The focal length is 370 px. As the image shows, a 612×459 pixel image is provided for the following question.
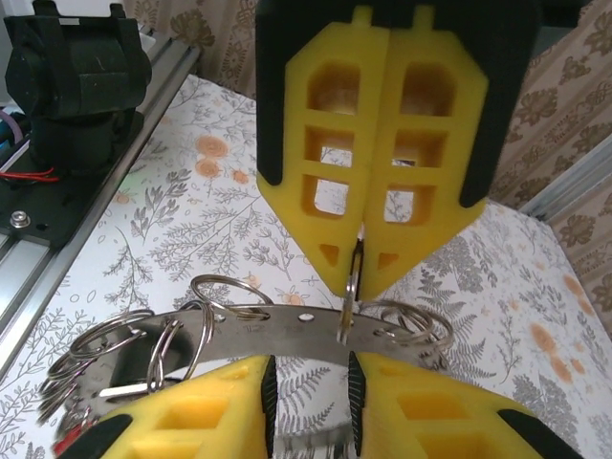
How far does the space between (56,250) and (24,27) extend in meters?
0.163

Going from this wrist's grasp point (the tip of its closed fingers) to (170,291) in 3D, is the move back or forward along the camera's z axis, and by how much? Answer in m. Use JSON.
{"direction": "forward", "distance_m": 0.228}

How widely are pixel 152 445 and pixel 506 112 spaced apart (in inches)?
3.39

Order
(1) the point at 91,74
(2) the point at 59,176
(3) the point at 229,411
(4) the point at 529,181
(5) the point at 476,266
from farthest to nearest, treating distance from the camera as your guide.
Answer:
(4) the point at 529,181
(5) the point at 476,266
(2) the point at 59,176
(1) the point at 91,74
(3) the point at 229,411

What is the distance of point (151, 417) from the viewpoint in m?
0.063

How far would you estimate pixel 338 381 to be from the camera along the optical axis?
13.14 inches

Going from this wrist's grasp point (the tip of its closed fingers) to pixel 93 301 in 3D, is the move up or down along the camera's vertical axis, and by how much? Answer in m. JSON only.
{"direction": "down", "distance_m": 0.021}

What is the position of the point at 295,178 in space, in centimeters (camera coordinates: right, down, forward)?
(-0.3, -1.2, 8.5)

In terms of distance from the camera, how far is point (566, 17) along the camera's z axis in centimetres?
9.6

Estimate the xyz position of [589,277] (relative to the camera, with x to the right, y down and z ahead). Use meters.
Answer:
(0.502, 0.087, 0.660)

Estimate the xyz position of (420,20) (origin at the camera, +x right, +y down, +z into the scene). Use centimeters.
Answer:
(2.1, -3.9, 6.9)

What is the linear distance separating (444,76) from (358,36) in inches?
0.74

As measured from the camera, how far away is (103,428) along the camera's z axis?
0.197ft

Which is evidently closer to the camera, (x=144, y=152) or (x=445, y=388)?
(x=445, y=388)

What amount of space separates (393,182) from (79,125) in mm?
313

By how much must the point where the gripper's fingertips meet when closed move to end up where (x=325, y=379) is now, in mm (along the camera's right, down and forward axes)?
(14, 97, 237)

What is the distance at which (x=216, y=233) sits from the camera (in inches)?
14.94

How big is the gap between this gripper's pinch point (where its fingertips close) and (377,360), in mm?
19

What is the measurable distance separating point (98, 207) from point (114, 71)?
0.422 ft

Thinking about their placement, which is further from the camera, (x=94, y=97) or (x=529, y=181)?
(x=529, y=181)

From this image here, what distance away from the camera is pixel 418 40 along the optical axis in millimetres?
70

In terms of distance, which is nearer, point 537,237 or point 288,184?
point 288,184

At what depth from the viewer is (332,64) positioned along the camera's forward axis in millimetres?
75

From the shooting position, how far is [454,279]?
0.493 m

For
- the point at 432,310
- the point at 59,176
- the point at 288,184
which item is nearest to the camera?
the point at 288,184

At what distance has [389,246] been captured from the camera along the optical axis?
0.289ft

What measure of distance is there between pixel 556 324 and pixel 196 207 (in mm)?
513
